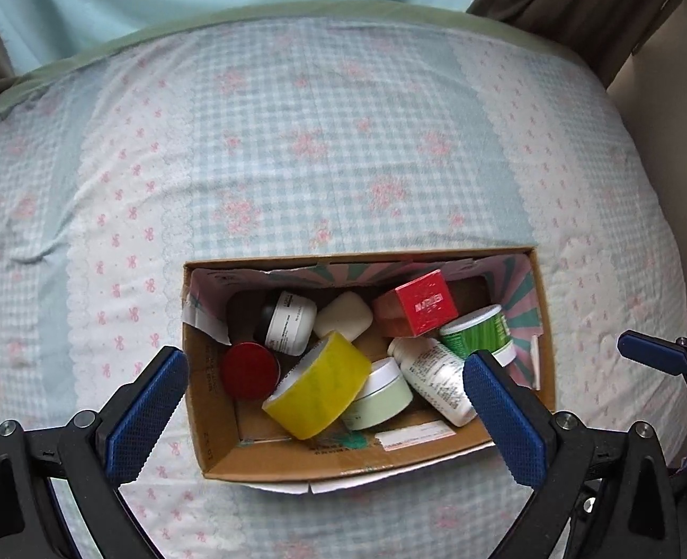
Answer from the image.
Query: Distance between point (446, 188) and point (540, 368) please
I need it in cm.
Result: Close to 23.3 cm.
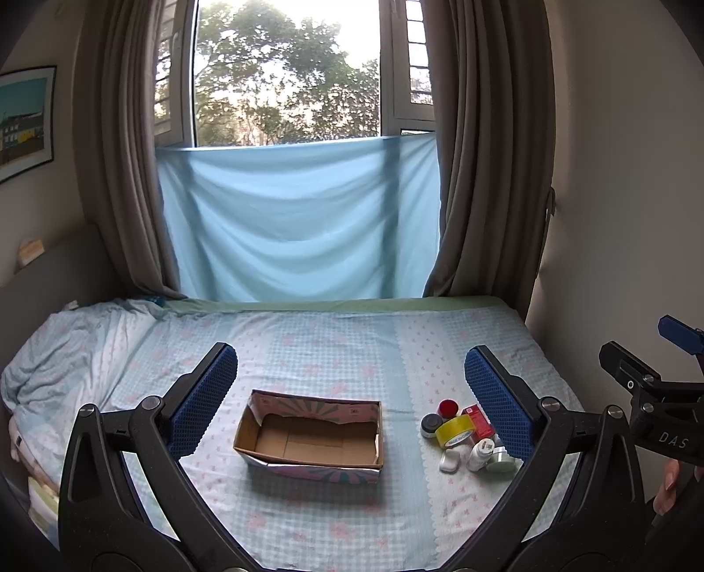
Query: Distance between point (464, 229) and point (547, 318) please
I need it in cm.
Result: Close to 50.7 cm.
